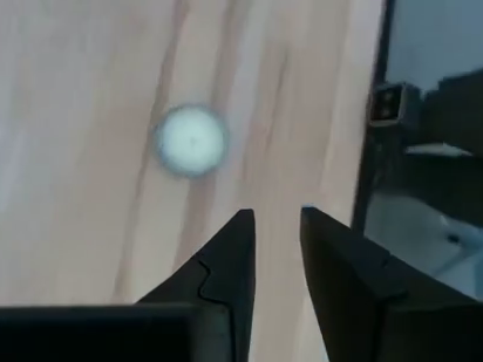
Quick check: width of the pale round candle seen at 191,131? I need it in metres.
0.065m
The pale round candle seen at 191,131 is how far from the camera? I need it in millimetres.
334mm
